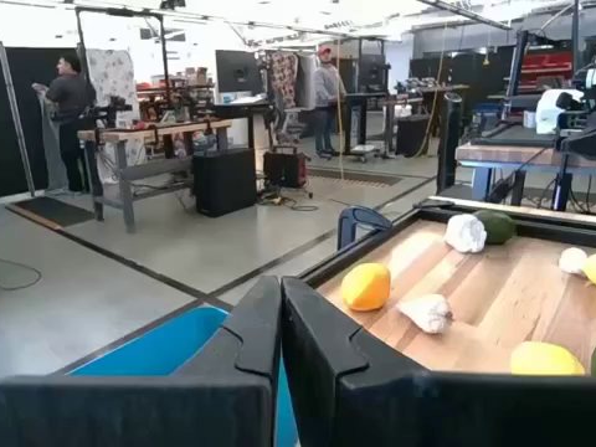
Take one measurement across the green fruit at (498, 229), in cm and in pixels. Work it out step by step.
Physical size: about 4.9 cm
Endpoints: (491, 212), (504, 241)
Size in pixels = sqrt((504 - 491)^2 + (241 - 212)^2) = 32 px
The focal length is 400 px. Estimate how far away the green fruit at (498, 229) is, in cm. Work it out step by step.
Distance from the camera = focal length * physical size / size in pixels = 400 * 4.9 / 32 = 61.3 cm
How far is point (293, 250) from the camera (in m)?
3.006
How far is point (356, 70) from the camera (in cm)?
509.3
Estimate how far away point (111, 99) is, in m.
3.643
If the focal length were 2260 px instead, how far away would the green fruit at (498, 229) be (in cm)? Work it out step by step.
Distance from the camera = focal length * physical size / size in pixels = 2260 * 4.9 / 32 = 346.1 cm
